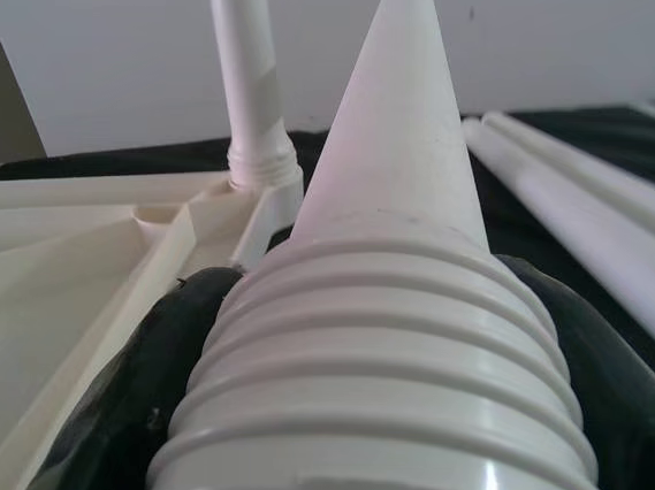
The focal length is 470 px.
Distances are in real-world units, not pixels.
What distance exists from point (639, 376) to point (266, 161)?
25.3cm

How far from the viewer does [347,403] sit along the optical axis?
0.052m

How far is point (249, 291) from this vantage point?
6.6 centimetres

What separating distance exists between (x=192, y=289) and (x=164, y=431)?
2.2 cm

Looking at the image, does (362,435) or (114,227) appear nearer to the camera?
(362,435)

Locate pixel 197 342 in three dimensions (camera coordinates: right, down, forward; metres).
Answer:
(-0.020, 0.014, 0.069)

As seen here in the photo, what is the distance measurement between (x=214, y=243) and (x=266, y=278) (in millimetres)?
214

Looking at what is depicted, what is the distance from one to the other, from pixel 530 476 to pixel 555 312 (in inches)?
1.12

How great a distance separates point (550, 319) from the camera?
69 mm

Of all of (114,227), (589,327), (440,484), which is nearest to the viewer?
(440,484)

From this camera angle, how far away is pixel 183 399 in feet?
0.201

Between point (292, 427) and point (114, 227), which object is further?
point (114, 227)

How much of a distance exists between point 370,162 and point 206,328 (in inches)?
1.58

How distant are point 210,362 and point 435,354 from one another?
0.030 m

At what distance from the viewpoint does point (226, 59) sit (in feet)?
0.908

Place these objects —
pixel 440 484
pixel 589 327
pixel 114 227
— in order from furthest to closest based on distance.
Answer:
pixel 114 227
pixel 589 327
pixel 440 484

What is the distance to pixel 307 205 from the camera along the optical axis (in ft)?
0.267

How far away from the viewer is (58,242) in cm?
26.1

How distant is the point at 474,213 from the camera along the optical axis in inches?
3.31

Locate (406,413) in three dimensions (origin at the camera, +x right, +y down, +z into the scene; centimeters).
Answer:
(0.9, 1.8, 5.1)

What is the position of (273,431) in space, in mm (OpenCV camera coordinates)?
(-6, 21, 51)

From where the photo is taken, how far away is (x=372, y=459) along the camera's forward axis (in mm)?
47
